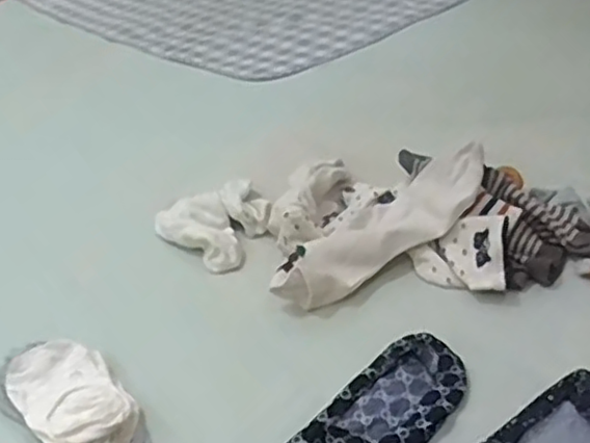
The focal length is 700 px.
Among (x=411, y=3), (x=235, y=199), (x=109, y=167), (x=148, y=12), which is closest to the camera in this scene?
(x=235, y=199)

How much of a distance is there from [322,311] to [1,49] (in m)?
1.030

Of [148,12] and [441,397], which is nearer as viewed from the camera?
[441,397]

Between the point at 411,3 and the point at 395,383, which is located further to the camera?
the point at 411,3

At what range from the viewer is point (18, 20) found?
1501 mm

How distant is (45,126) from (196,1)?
0.580 metres

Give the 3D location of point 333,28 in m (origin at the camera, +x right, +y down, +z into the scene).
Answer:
(0.068, -0.338, 1.225)

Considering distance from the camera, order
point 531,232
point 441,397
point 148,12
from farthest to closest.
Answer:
point 148,12 > point 531,232 > point 441,397

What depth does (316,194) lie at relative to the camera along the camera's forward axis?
72.6cm

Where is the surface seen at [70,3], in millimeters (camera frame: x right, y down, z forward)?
(-497, -482, 1576)

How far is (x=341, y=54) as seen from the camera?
1.118 meters

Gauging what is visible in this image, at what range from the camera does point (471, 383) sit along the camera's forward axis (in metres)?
0.525

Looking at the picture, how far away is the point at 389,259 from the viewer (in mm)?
644

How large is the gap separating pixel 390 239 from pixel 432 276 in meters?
0.052

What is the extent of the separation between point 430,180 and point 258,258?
187 mm

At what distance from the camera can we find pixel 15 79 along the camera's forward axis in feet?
4.098

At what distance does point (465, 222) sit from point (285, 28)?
739mm

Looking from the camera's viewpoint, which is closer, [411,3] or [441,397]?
[441,397]

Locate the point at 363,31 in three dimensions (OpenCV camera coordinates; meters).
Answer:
(0.115, -0.320, 1.179)

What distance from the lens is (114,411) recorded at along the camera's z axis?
51.4 centimetres

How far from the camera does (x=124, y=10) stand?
4.908ft

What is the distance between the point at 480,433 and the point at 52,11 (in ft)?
4.519

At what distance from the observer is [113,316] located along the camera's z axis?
2.204 feet
